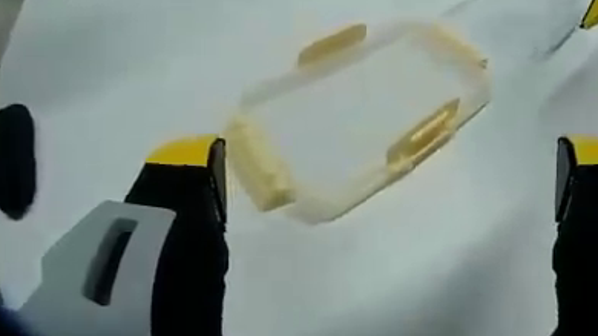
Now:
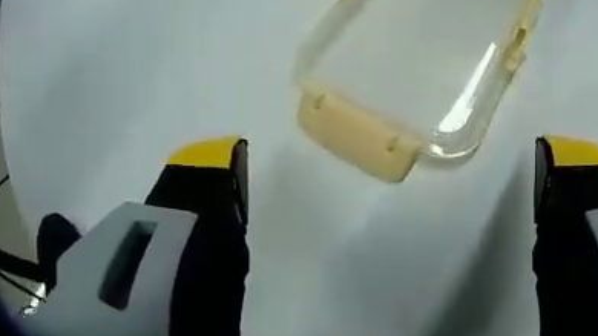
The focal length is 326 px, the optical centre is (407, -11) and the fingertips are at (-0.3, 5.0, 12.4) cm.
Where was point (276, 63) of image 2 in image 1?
[226, 95]
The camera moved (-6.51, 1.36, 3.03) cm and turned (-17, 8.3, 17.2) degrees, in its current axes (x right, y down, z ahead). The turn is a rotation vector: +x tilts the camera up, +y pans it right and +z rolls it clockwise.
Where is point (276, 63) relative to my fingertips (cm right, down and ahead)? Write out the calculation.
Match in image 1: (226, 95)
Lens distortion: too large to triangulate
Estimated depth ≈ 17.8 cm
Right of the camera ≈ -7.7 cm
Down from the camera ≈ 4.3 cm
Offset = (right, down, depth) - fingertips = (-7.7, 4.3, 17.8) - (-0.3, 5.0, 12.4) = (-7.4, -0.7, 5.4) cm
Is that point where the fingertips would close? no
